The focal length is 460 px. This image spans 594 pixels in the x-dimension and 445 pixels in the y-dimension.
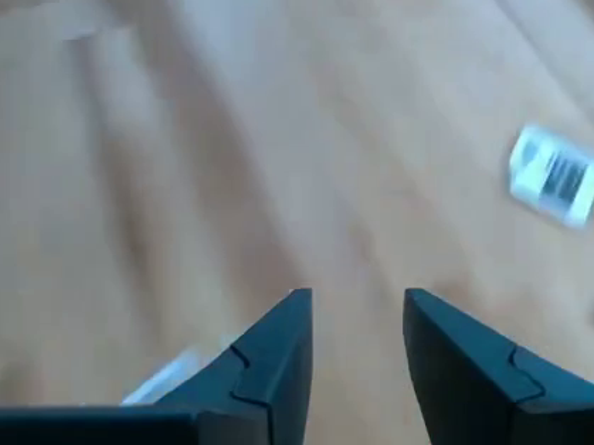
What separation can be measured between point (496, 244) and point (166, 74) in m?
0.230

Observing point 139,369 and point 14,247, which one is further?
point 14,247

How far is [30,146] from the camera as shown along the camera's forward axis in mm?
276

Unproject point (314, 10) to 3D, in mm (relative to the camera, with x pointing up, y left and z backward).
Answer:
(153, -13, -332)

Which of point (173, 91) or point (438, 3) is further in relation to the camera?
point (438, 3)

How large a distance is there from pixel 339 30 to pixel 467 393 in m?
0.302

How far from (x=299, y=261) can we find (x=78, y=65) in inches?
7.65

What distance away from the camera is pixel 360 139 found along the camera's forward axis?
0.284 m

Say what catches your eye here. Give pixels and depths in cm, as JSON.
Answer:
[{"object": "packet", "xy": [556, 173], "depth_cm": 27.6}]

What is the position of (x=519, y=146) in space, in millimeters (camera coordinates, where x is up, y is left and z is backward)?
(48, -141, -284)

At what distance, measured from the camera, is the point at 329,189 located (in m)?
0.269

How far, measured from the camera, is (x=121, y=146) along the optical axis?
0.911ft

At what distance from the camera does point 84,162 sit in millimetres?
273

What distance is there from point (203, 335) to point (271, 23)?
0.219 metres

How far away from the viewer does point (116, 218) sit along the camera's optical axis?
0.845ft

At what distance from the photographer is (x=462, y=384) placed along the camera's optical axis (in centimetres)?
7.1

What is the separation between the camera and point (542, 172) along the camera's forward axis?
276 mm

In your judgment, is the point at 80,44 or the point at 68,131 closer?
the point at 68,131
